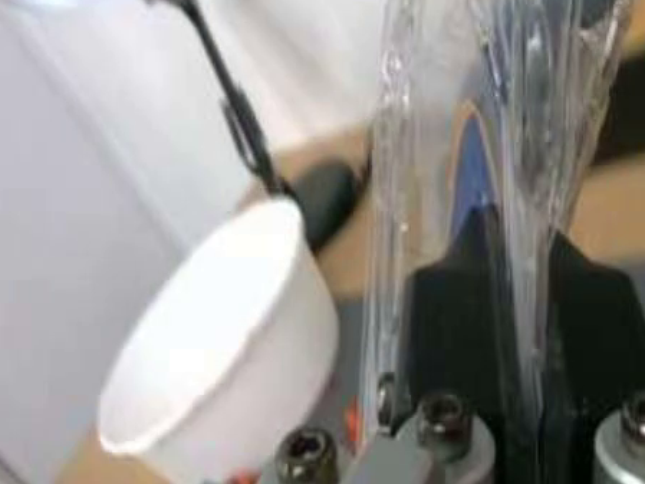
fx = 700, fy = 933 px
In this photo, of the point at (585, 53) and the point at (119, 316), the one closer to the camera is the point at (585, 53).
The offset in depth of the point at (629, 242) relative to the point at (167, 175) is -76cm.
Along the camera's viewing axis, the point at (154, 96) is 113cm out.
